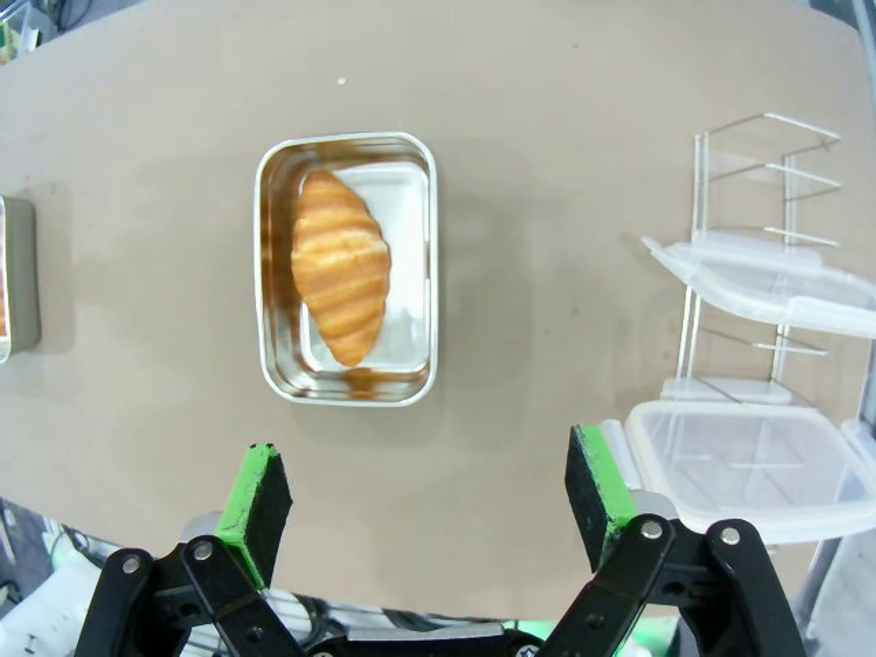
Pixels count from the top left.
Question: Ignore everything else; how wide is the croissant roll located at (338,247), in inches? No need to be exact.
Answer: 3 in

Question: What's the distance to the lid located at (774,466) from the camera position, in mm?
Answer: 273 mm

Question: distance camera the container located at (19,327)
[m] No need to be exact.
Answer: 0.39 m

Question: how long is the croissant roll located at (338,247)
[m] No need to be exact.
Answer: 0.13 m

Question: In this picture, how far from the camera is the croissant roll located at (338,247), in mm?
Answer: 336 mm

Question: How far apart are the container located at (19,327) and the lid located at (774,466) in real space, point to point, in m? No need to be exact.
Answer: 0.69 m

